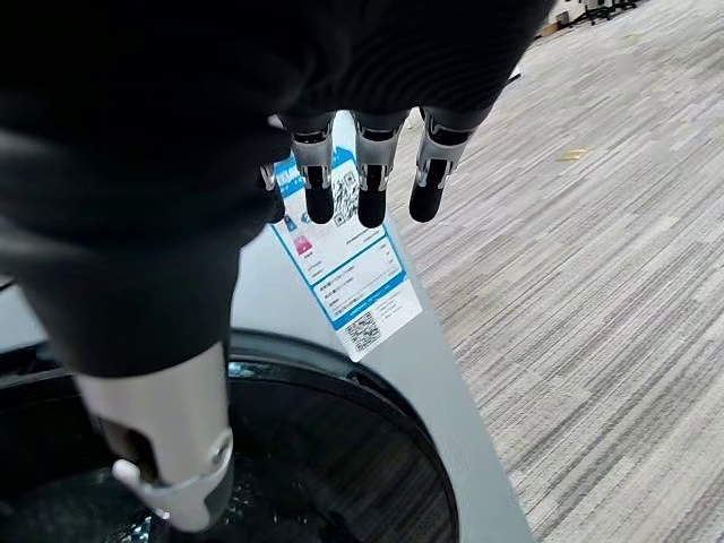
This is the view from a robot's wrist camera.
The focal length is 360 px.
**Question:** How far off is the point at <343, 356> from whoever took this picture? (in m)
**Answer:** 0.274 m

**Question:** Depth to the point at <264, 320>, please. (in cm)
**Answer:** 24.2 cm

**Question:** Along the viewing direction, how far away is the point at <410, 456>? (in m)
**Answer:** 0.294 m

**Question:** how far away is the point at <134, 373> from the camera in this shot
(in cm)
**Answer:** 6.5 cm

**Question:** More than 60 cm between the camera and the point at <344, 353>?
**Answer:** no

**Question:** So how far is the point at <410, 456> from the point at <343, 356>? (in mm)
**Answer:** 104 mm

